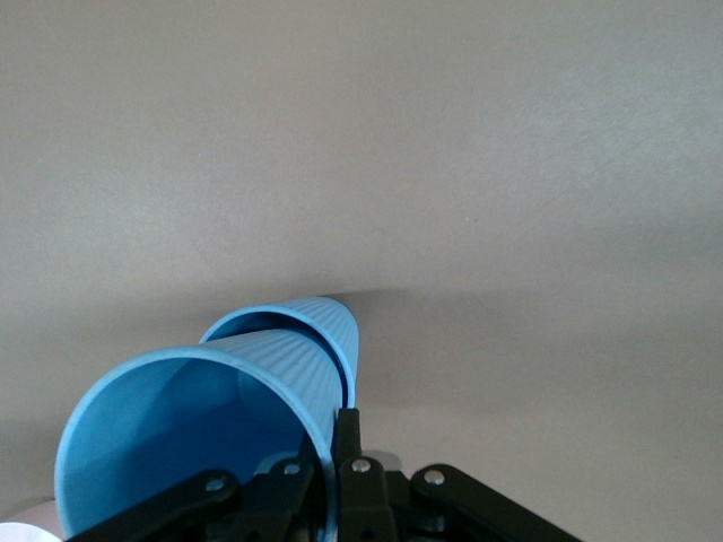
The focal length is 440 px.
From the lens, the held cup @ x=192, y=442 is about 18 centimeters away.
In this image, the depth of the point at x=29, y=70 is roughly 32 centimeters.
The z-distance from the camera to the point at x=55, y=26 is 31 centimeters.
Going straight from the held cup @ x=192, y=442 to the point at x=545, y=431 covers 23 centimeters.
